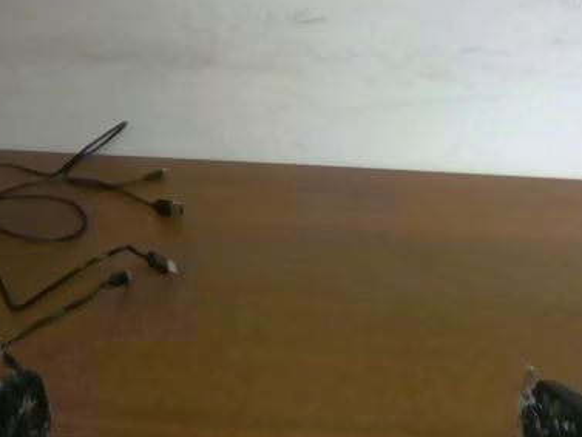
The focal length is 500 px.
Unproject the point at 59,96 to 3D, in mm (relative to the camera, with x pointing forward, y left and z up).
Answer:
(619, 285, 150)

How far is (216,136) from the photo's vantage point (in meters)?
0.62

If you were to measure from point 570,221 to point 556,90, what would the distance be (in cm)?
15.4

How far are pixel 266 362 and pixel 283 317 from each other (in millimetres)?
47

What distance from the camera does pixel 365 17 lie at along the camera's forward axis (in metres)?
0.54

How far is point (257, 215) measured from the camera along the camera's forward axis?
1.690 ft

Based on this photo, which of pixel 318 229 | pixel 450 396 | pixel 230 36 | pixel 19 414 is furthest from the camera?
pixel 230 36

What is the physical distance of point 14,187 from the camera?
0.56 metres

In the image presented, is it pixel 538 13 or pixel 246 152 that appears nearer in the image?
pixel 538 13

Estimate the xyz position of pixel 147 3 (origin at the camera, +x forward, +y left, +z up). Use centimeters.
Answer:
(55.5, 15.8, 23.7)

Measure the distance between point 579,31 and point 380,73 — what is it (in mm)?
211

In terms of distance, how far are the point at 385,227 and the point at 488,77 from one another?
21.8 centimetres

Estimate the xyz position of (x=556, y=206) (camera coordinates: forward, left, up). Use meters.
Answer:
(0.541, -0.290, 0.013)

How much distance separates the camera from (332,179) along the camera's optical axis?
0.59 metres

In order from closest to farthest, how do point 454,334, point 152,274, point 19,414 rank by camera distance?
point 19,414
point 454,334
point 152,274

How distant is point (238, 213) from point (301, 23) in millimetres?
221

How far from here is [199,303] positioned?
0.39m

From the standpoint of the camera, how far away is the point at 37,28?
0.58m

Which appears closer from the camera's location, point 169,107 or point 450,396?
point 450,396

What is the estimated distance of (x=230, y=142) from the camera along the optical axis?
0.63 m

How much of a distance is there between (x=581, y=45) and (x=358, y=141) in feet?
0.85

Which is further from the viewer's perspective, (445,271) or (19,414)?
(445,271)

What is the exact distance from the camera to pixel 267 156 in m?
0.63
